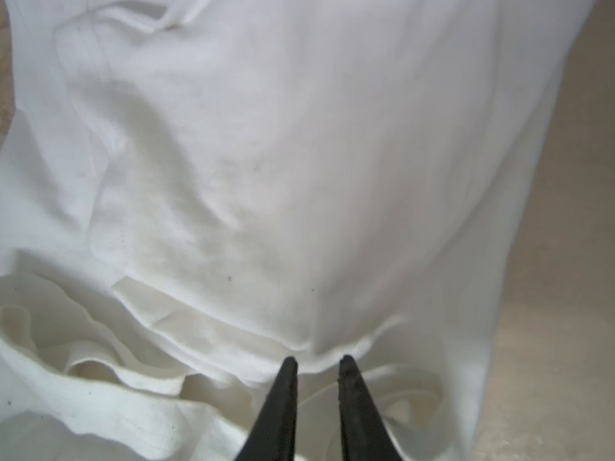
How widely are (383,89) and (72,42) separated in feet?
0.489

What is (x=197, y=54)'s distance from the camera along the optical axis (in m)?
0.116

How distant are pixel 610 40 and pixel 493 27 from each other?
0.040 m

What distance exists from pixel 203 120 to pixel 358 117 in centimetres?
6.6

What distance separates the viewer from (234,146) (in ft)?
0.381

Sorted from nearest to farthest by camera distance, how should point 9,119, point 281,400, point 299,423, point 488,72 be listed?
point 281,400 < point 488,72 < point 299,423 < point 9,119

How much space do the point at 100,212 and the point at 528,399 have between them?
7.46 inches

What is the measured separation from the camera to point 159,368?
13.0cm

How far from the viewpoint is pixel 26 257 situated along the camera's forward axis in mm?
149

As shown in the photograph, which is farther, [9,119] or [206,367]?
[9,119]

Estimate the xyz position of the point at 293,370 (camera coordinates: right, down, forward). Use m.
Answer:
(-0.004, 0.042, 0.088)

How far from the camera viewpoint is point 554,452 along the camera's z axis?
107mm

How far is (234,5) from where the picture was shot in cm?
11.1

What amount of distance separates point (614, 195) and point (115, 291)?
7.77 inches

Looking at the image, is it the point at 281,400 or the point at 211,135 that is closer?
the point at 281,400

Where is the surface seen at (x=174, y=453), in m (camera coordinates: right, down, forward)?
(-0.064, 0.101, 0.137)

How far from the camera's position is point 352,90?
108 millimetres

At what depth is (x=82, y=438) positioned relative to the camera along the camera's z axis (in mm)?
146

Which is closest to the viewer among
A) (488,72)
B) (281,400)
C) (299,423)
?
(281,400)

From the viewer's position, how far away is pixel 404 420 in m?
0.111

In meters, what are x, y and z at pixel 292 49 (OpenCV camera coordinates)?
(-0.006, -0.069, 0.109)

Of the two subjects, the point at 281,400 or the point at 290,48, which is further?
the point at 290,48
